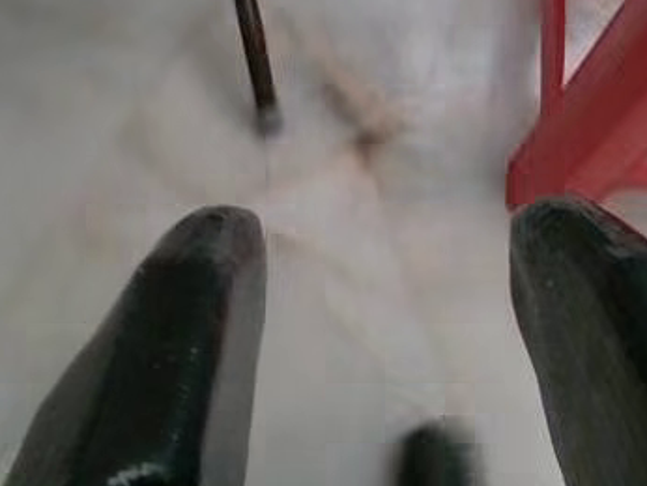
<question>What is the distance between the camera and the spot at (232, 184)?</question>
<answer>The spot at (232, 184) sits about 73.4 centimetres away.</answer>
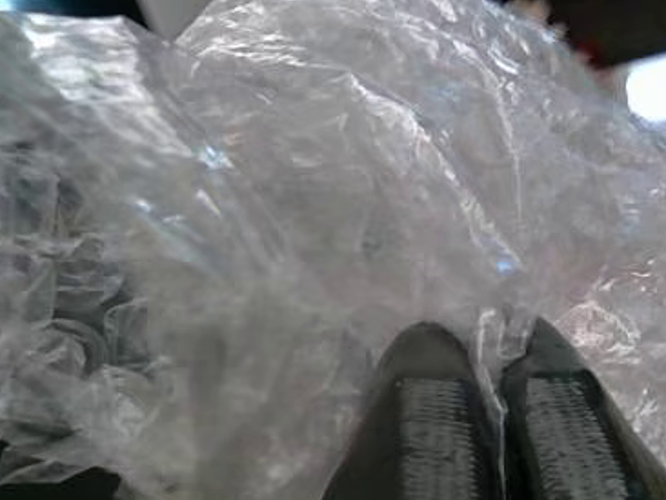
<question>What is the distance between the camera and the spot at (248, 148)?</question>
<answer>The spot at (248, 148) sits about 11.2 centimetres away.</answer>
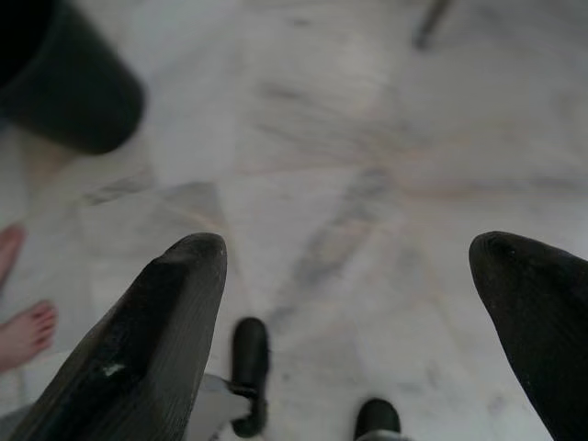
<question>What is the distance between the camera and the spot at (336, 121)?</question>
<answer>The spot at (336, 121) sits about 80.1 centimetres away.</answer>
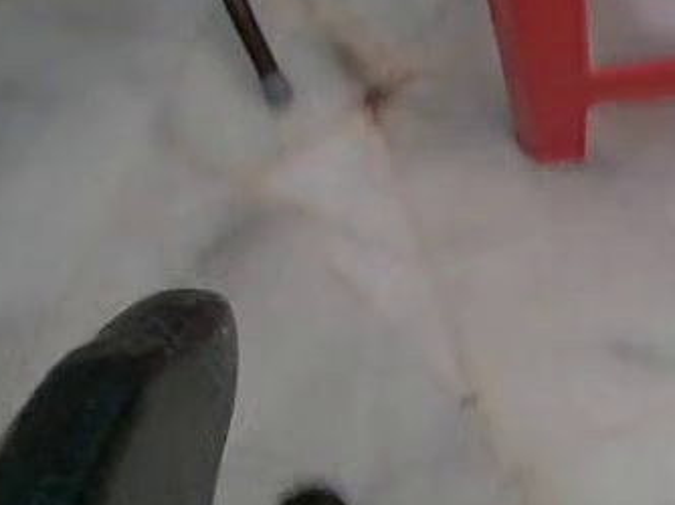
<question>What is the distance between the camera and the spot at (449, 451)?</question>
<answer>The spot at (449, 451) sits about 65.5 centimetres away.</answer>
